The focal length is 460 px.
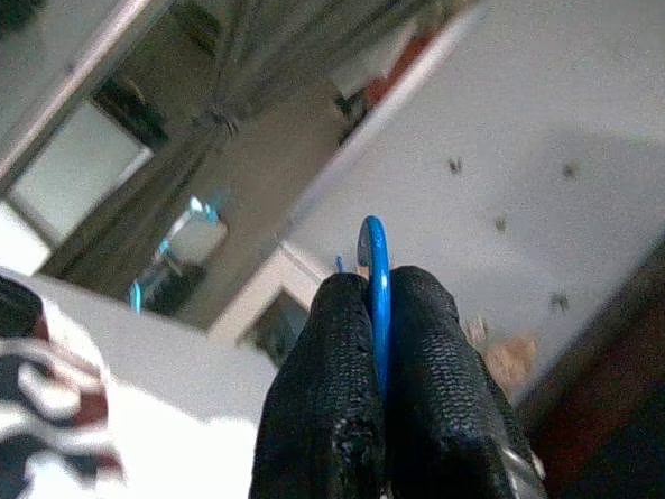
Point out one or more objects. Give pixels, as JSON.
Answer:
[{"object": "blue hanger", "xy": [371, 242]}]

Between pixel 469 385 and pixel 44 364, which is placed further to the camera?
pixel 44 364

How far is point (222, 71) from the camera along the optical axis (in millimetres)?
1352

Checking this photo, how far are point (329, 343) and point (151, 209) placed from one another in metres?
1.365

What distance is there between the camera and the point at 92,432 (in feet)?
1.221

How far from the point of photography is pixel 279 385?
0.065 metres

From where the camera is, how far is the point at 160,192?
132.5 centimetres

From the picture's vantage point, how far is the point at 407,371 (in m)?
0.065

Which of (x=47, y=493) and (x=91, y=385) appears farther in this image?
(x=91, y=385)

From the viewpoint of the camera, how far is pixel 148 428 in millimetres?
419

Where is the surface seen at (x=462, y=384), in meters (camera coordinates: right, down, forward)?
(0.017, 0.018, 0.061)

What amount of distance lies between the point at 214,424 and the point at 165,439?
127 millimetres

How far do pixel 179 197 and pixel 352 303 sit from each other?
1349 millimetres

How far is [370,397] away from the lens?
2.34 inches

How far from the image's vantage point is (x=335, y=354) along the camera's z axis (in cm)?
6.4

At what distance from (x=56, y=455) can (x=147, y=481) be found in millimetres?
80

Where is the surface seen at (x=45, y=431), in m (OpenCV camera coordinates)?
(-0.217, 0.137, 0.341)

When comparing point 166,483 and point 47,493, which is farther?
point 166,483
